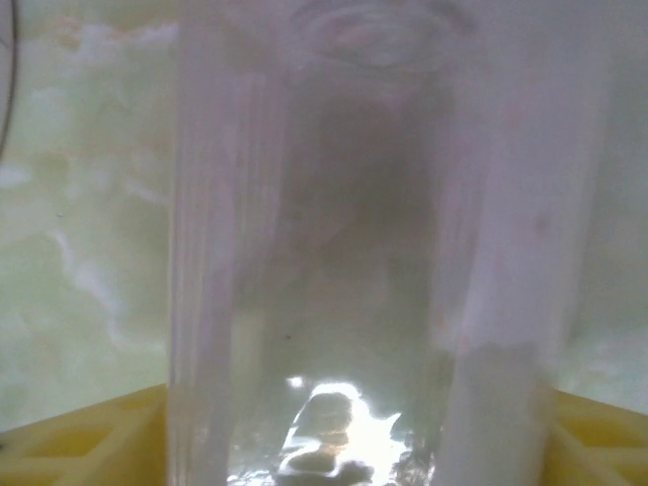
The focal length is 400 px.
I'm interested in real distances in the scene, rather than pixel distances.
Question: Please estimate how far the spot at pixel x=433, y=342 lies from the spot at pixel x=163, y=179.
Answer: 92 mm

Question: If you measured from the camera, would the spot at pixel x=433, y=342 or the spot at pixel x=47, y=427 be closer?
Answer: The spot at pixel x=47, y=427

Question: Distance of the spot at pixel x=47, y=427 relative to the spot at pixel x=306, y=433?
Answer: 70 mm

Question: What's the depth of the spot at pixel x=482, y=195 in this frame?
Answer: 106 mm

